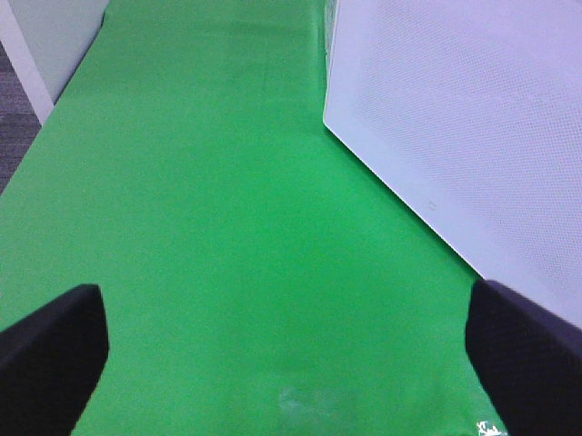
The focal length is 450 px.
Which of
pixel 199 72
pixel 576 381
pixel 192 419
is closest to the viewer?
pixel 576 381

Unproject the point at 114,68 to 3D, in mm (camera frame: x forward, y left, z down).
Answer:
(643, 249, -184)

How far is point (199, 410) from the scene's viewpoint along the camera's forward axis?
34.0 centimetres

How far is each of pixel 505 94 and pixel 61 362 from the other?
0.319m

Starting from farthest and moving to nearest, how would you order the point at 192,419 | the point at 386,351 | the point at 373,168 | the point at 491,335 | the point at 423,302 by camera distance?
the point at 373,168, the point at 423,302, the point at 386,351, the point at 192,419, the point at 491,335

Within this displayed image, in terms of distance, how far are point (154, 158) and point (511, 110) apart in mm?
374

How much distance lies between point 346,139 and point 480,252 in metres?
0.199

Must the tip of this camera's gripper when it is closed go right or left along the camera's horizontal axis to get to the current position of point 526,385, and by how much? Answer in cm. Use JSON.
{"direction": "right", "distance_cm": 5.1}

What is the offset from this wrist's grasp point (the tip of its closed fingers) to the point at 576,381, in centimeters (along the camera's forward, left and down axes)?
(-4.0, -5.2, 0.1)

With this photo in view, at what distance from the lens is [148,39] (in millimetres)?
698

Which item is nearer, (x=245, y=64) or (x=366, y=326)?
(x=366, y=326)

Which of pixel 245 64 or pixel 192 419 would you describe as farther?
pixel 245 64

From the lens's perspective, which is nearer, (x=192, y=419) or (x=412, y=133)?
(x=192, y=419)

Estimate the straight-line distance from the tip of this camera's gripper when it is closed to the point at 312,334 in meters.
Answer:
0.275

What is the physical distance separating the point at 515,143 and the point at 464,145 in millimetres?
47

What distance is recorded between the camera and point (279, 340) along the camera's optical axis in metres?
0.378

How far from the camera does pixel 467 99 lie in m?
0.350

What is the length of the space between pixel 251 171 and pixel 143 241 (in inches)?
5.61

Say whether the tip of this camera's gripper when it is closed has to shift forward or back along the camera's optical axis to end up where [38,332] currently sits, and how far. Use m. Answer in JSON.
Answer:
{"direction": "back", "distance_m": 0.030}

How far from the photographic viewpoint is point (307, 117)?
58.1 centimetres

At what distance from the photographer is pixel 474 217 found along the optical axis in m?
0.395

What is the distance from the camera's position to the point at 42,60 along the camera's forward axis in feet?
1.869

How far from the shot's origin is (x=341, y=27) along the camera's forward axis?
449 millimetres

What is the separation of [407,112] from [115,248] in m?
0.307

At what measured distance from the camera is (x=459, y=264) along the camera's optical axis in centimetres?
43.5

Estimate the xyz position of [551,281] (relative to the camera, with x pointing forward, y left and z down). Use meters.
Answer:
(0.348, -0.201, 0.064)

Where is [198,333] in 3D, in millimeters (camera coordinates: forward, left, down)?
(381, 77, 115)
